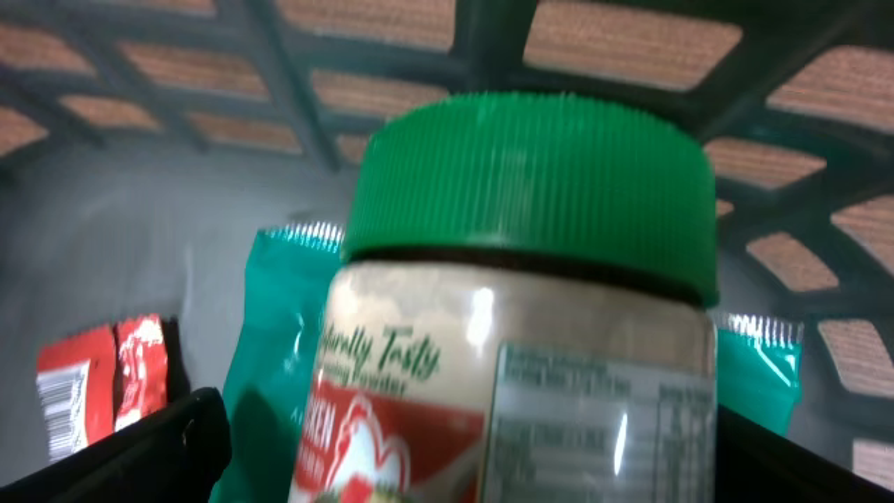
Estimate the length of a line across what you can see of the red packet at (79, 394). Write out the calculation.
Physical span ≈ 1.9 cm
Opposite edges: (41, 401), (112, 388)
Span in pixels = √((112 − 41)² + (401 − 388)²) = 72 px
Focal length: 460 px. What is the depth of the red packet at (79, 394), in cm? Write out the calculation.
Distance from the camera = focal length × physical span ÷ span in pixels = 460 × 1.9 ÷ 72 = 12.1 cm
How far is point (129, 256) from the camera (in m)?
0.126
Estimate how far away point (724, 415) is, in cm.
7.9
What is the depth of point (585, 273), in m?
0.060
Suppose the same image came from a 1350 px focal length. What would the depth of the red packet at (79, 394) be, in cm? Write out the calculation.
Distance from the camera = focal length × physical span ÷ span in pixels = 1350 × 1.9 ÷ 72 = 35.6 cm
